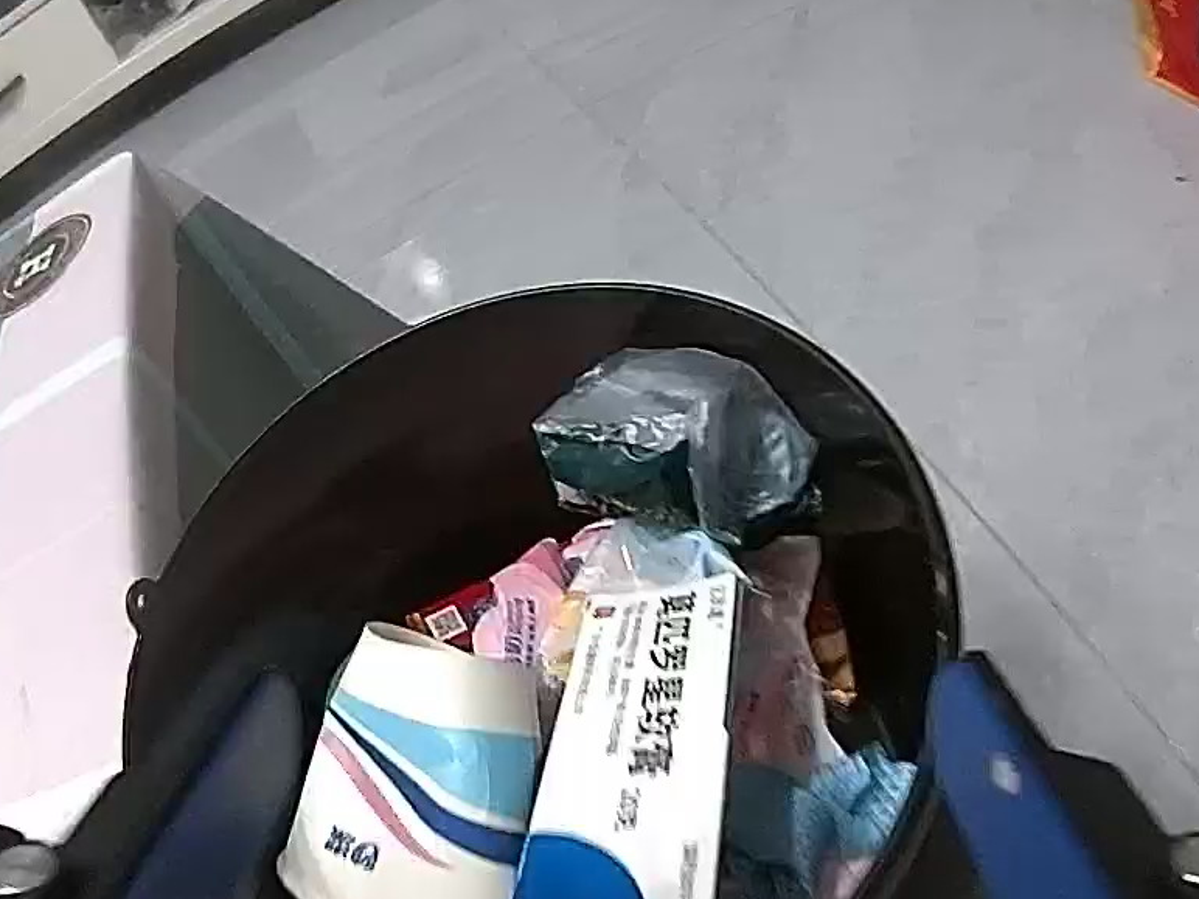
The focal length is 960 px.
Query: Rotating the image by a full turn, which half holds the round black trash bin at [932, 528], left or right?
Result: Right.
Query: If I push the round black trash bin at [932, 528] from its left side, will it move toward the centre or away from the centre of the photo?
Result: Away from the centre.
